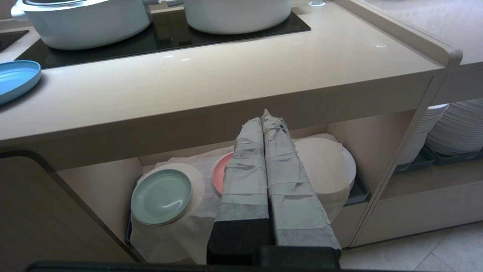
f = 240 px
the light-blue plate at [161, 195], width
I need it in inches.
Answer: 7.4
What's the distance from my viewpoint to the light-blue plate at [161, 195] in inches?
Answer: 30.4
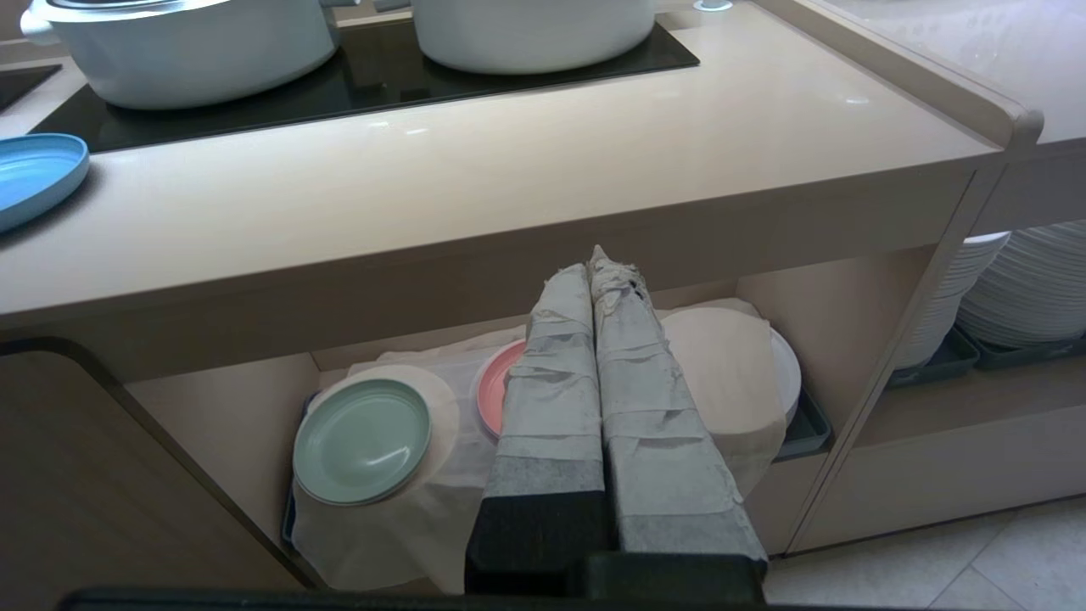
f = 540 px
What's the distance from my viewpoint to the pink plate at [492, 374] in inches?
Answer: 32.4
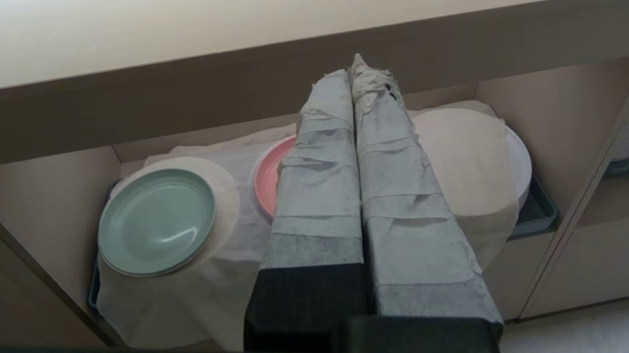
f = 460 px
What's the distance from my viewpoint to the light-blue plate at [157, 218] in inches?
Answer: 30.4
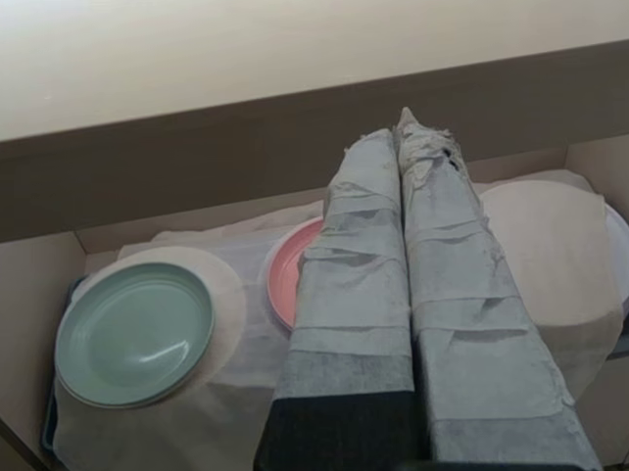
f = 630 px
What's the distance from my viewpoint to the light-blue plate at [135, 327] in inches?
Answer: 30.4
